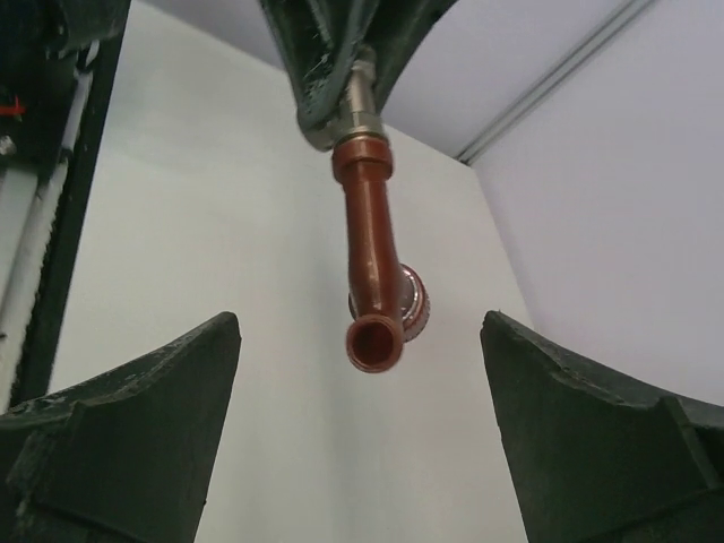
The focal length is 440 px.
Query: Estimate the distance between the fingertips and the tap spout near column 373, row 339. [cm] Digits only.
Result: 1.3
